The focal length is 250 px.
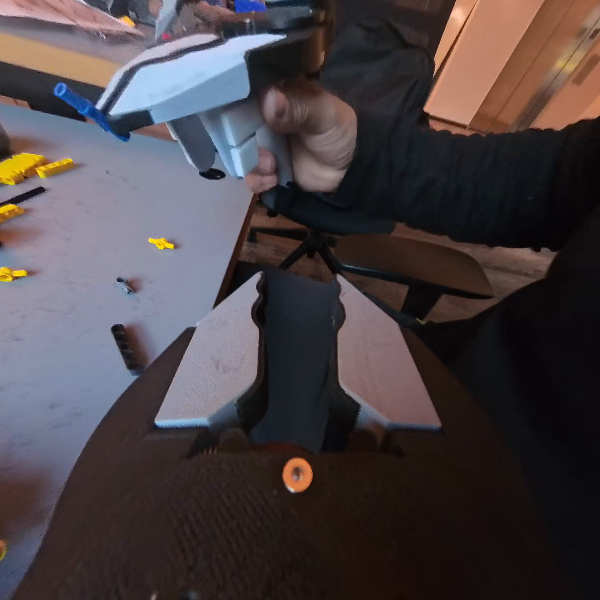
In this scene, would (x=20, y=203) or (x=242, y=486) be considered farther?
(x=20, y=203)

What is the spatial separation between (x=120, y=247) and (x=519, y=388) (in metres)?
0.34

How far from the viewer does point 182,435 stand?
0.06 meters

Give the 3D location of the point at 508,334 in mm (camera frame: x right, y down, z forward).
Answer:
(168, 28, 202)

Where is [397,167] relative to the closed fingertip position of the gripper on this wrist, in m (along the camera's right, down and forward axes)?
(0.094, -0.112, 0.089)

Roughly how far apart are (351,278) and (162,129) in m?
1.02

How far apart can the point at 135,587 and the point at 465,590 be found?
0.161 feet

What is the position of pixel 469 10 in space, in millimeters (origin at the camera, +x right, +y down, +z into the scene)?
(2477, -4227, 3679)

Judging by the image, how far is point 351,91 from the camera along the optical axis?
27.71 inches

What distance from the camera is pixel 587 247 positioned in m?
0.17

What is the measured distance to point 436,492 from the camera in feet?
0.16

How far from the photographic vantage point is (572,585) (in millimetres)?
135

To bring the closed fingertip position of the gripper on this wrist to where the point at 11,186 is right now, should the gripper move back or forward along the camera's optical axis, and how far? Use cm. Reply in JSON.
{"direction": "forward", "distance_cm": 10.0}

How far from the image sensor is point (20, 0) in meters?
0.34

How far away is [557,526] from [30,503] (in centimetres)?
27.0

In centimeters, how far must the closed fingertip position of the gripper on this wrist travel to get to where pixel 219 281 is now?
10.2

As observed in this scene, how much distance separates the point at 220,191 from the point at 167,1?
0.44 m

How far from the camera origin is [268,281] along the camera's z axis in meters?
0.35

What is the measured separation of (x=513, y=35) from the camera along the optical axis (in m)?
3.66

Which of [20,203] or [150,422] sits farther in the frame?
[20,203]

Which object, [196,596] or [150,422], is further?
[150,422]

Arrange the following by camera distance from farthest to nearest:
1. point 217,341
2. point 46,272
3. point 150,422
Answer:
point 46,272
point 217,341
point 150,422

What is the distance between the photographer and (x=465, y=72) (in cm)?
400.9

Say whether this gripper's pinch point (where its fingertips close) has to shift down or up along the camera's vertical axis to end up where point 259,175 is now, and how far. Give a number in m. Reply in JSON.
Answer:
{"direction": "up", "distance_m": 0.084}

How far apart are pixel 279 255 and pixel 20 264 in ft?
3.72

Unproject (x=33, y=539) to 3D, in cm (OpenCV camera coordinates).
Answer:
(-11.5, 10.3, 10.8)

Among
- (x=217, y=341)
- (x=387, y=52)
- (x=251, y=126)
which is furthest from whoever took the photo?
(x=387, y=52)
